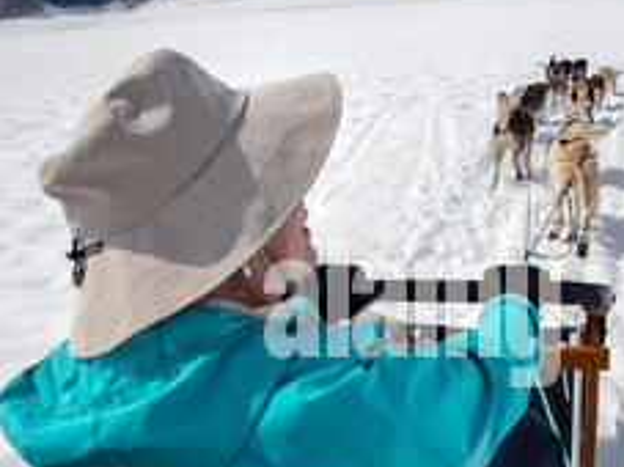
If I'm looking through this camera, how far away is the hat brim seen at (210, 215)?
881 millimetres

Tell me how far into the scene the spot at (358, 416) sits, measured from the camera.
815 millimetres

Distance from camera to the white sun hat seen at (180, 188): does it exceed 350 millimetres? Reply YES or NO.
YES

Measure the white sun hat seen at (180, 188) to the hat brim seen at (210, 215), straight line.
38 millimetres

How far does the camera sit from the spot at (174, 240)?
859 millimetres

how far between the spot at (474, 427) and the spot at (174, 240)
323 millimetres

please estimate depth for the spot at (474, 427)
883 millimetres

Could you estimate how far the spot at (243, 366) is from the camera?
803 millimetres

